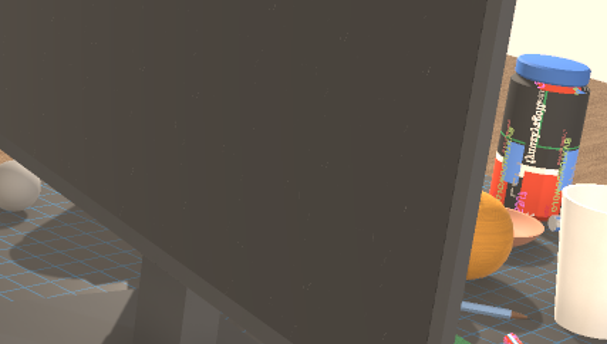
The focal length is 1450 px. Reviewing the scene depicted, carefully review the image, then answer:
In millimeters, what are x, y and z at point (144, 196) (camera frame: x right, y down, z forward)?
(-94, 15, 859)

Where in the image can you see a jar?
[540, 134]

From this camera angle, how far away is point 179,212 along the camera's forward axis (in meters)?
0.825

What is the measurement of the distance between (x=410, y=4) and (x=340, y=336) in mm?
166

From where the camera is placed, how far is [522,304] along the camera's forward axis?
1093 mm

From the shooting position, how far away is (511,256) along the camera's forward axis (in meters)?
1.203

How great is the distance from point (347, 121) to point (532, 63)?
0.626m

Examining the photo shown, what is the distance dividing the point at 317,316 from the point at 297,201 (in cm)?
5.9

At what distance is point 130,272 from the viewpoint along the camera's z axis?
1046 millimetres

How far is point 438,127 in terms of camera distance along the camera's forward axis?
633 millimetres

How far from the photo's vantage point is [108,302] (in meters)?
0.959

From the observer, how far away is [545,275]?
1168 millimetres

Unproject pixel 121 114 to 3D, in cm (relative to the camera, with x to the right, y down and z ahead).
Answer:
(-11.0, -3.5, 87.8)

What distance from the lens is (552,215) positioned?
131.1 cm
